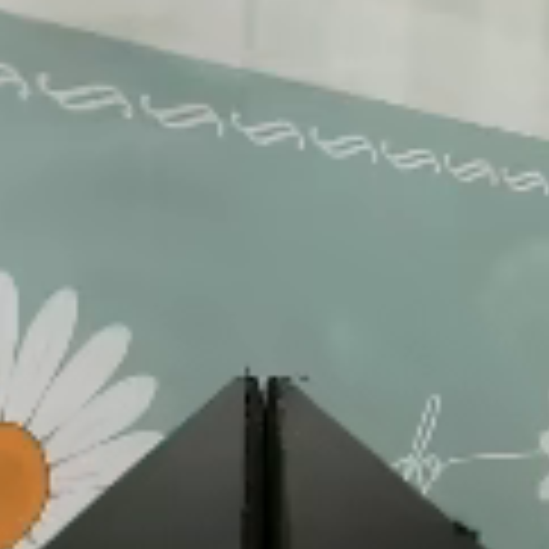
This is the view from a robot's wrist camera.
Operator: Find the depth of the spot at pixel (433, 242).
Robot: ~0.419 m
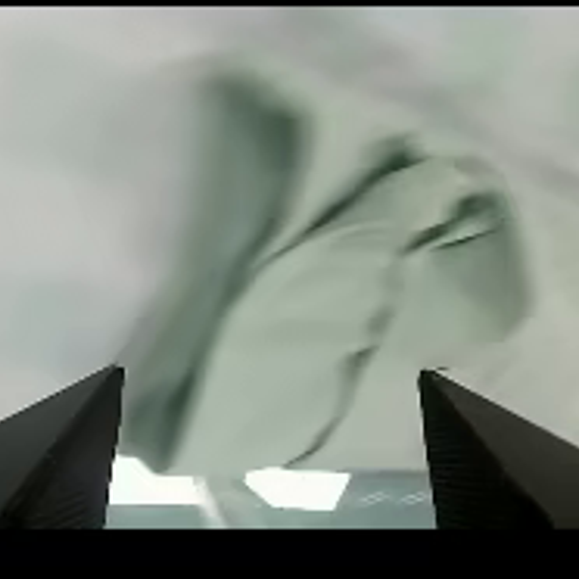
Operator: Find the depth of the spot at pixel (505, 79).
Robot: ~0.328 m
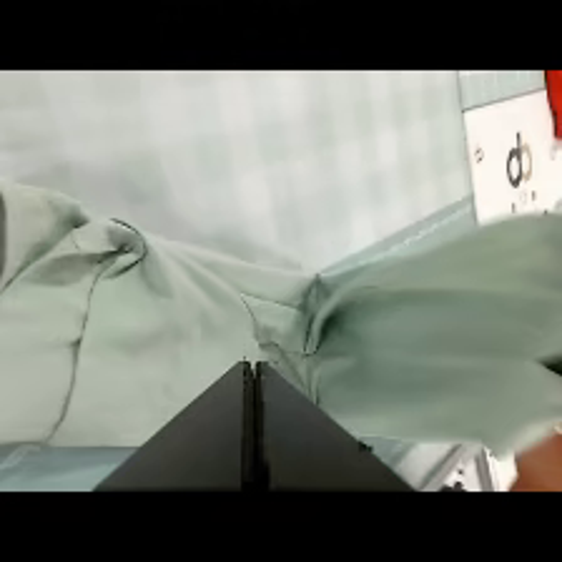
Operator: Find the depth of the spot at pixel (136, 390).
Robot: ~0.468 m
